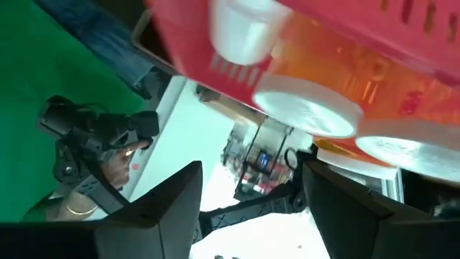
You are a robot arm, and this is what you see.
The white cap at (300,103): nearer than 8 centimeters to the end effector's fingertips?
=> yes
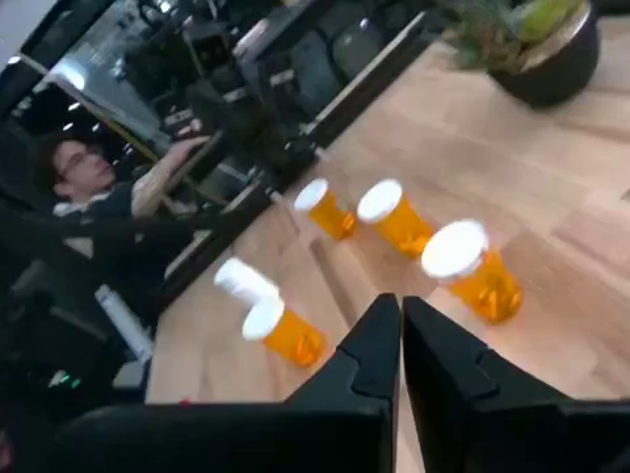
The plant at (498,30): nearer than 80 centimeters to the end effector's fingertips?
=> yes
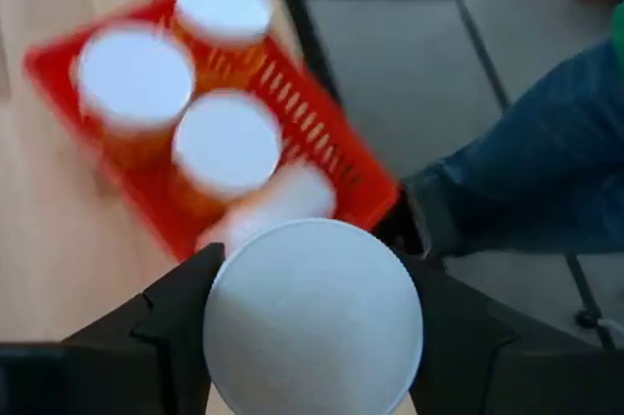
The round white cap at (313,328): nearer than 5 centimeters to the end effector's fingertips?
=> yes
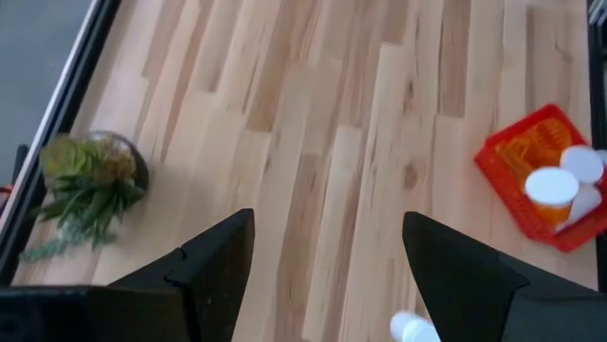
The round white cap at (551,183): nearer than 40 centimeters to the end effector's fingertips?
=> yes
